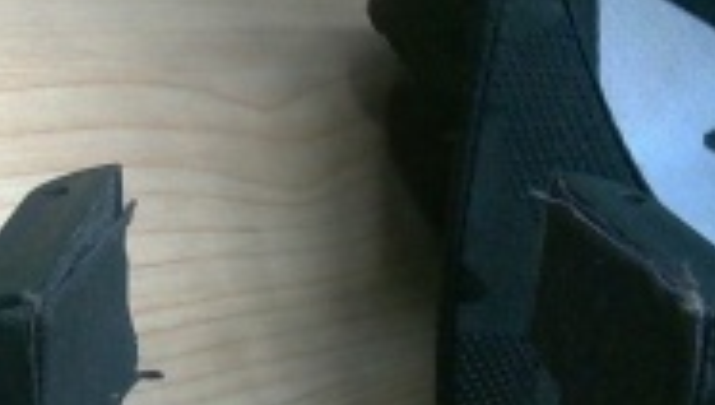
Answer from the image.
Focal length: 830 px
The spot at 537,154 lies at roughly 13.0 cm from the camera.
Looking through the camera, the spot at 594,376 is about 9.3 cm away.
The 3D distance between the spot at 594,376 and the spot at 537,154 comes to 4.6 cm.
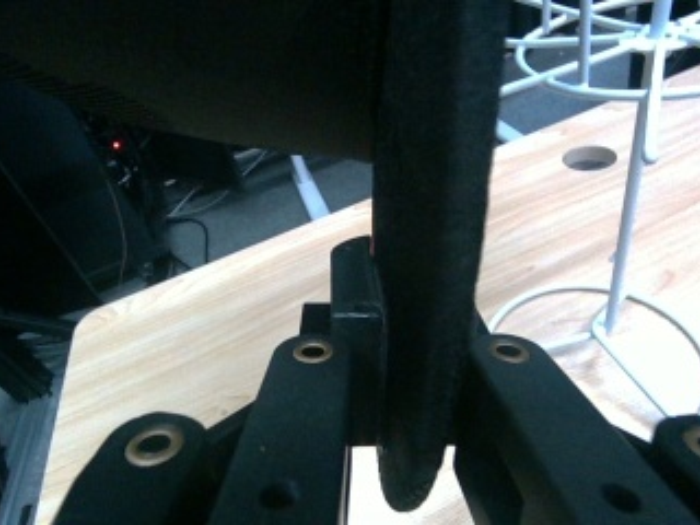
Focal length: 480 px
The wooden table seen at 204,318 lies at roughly 43.5 cm from the camera.
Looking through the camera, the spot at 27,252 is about 119.5 cm away.
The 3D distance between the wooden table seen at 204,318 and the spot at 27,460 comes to 98.6 cm.
